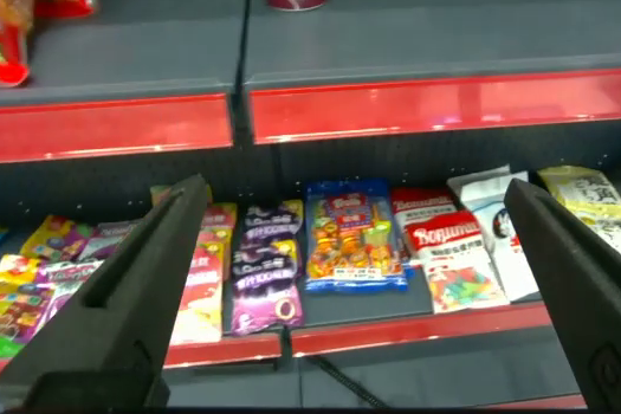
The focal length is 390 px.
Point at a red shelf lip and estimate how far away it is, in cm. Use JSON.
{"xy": [318, 112], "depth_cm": 30.1}
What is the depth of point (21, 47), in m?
0.321
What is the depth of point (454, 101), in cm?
30.6
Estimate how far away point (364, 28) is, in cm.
35.9
